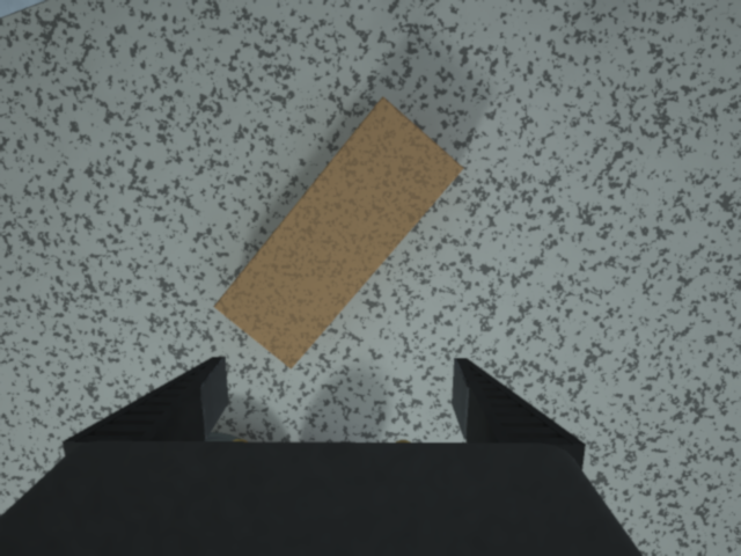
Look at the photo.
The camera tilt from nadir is 9°.
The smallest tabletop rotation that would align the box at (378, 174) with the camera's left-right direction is 50°.
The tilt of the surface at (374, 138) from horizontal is 0°.
